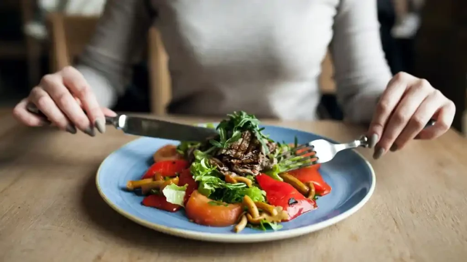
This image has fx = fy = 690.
### how far is it the salad at <233, 178> to the blue plate at <327, 213>
Report lengths in m.
0.094

### From the camera, how far is the knife at <150, 127> in m?
0.736

### Is the camera closer to point <408, 109> than to point <2, 220>? Write 1 for yes and 0 for no.
0

